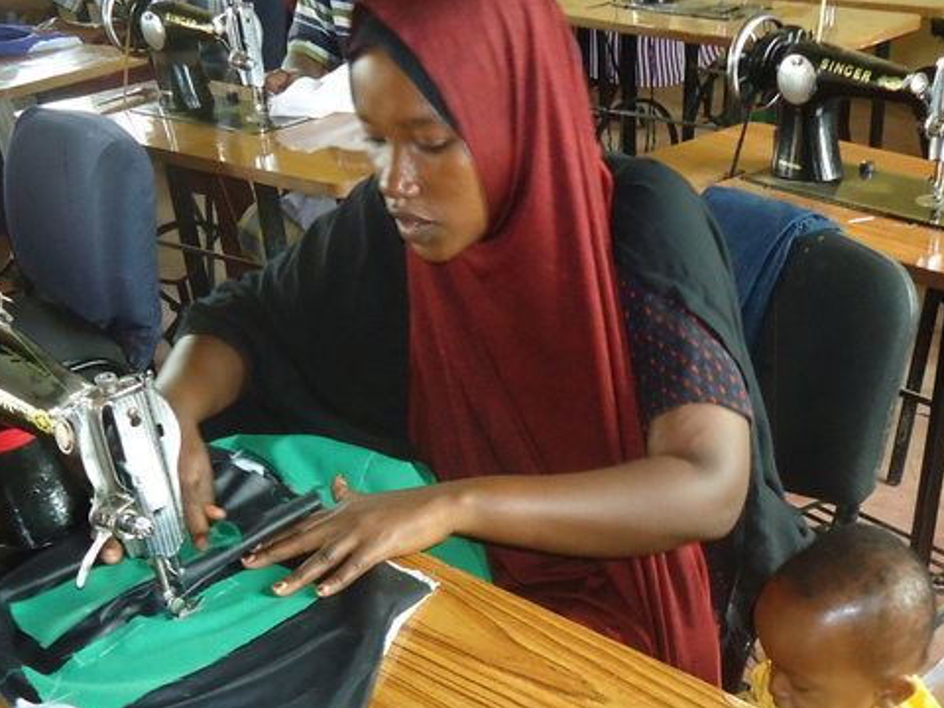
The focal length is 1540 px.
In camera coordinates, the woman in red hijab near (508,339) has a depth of 1.43 metres.
